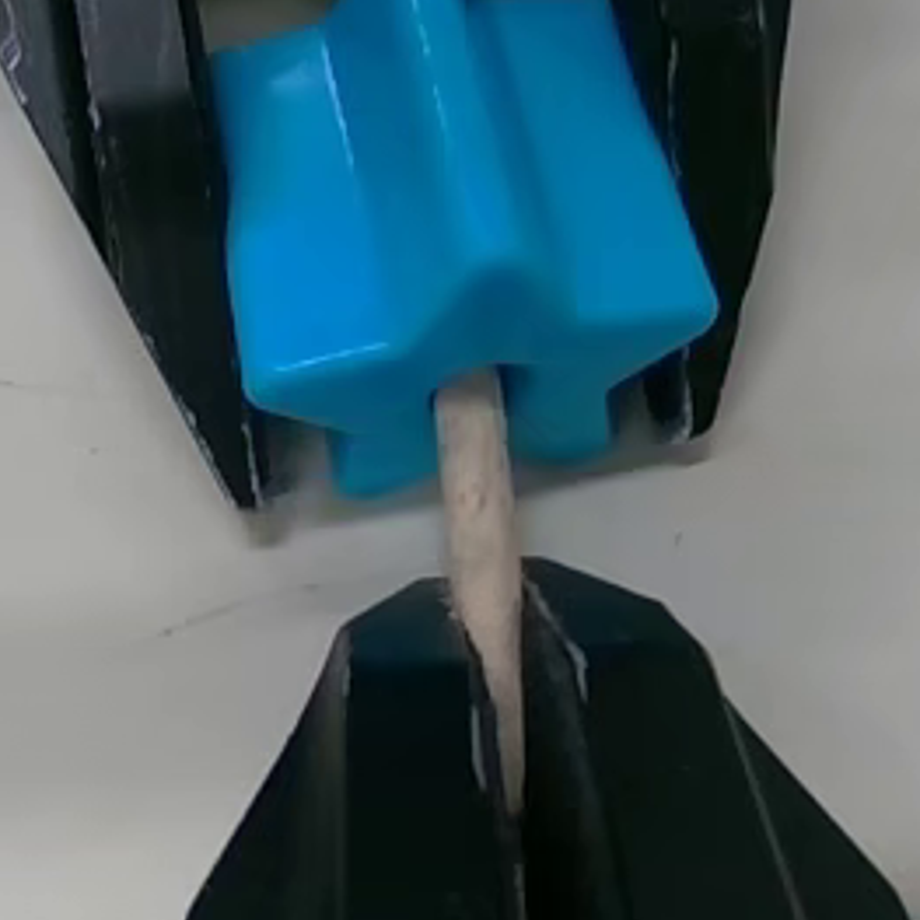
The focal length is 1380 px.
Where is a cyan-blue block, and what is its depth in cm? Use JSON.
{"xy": [449, 180], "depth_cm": 9.3}
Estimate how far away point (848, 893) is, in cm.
6.7
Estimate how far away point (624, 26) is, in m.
0.111
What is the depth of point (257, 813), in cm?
7.4
